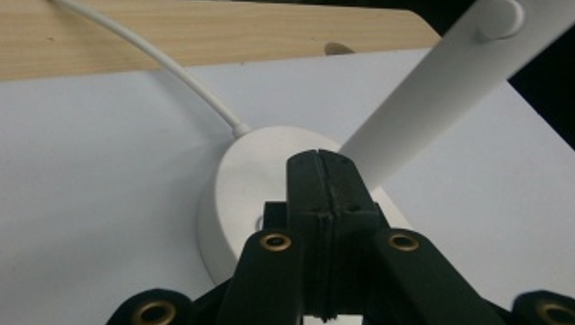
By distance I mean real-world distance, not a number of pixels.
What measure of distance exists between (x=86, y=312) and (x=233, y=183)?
0.244 feet

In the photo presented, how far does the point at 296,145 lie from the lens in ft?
0.640

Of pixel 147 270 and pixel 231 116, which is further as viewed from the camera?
pixel 231 116

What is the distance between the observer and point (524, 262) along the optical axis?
0.928ft

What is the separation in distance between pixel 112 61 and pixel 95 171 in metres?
0.100

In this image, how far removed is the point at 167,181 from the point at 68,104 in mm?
63

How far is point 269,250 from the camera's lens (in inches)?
2.66

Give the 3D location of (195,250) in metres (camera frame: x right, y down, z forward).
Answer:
(-0.042, 0.040, 0.171)

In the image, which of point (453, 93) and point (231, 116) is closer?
point (453, 93)

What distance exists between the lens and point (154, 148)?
0.191 meters

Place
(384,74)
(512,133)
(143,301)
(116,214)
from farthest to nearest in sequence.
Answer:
(512,133), (384,74), (116,214), (143,301)

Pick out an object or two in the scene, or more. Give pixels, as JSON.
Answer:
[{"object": "white cable", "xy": [116, 30]}]

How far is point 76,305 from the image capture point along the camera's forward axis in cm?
13.9

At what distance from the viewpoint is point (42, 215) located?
0.150 meters

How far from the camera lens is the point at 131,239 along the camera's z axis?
16.1 centimetres

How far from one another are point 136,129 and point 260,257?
0.151 m

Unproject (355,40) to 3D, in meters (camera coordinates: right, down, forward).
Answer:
(0.074, -0.134, 0.408)

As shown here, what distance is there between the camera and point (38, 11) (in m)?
0.233
